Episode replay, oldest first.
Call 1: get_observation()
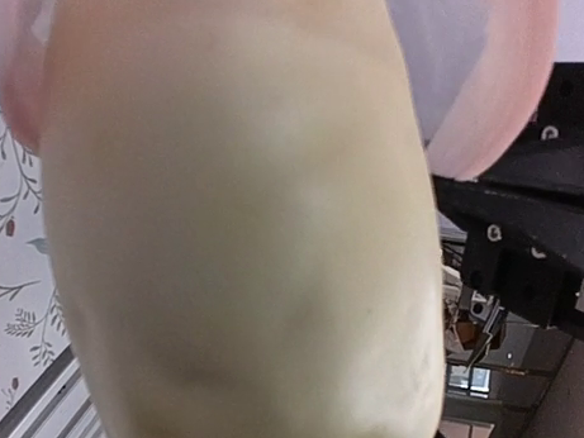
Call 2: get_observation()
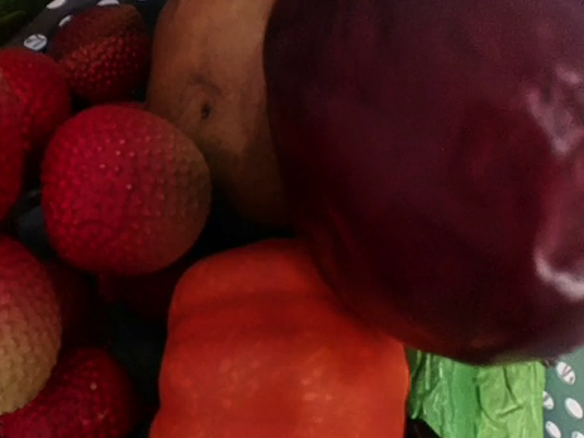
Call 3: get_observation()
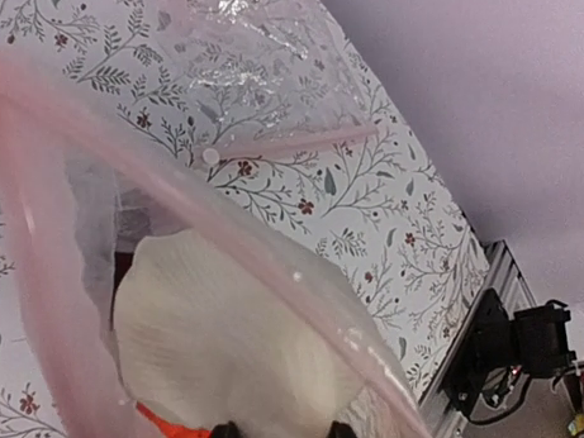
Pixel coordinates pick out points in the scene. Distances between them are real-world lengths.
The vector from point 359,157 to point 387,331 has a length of 8.2 in.
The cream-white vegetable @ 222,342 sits 4.4 in from the camera.
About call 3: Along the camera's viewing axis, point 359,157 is 20.4 in out.
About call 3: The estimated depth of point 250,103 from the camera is 17.4 in.
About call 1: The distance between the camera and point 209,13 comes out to 2.3 in.
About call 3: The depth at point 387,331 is 17.9 in.
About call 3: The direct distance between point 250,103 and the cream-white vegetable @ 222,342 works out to 14.4 in.
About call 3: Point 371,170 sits 20.6 in from the camera.
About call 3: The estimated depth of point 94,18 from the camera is 14.2 in.
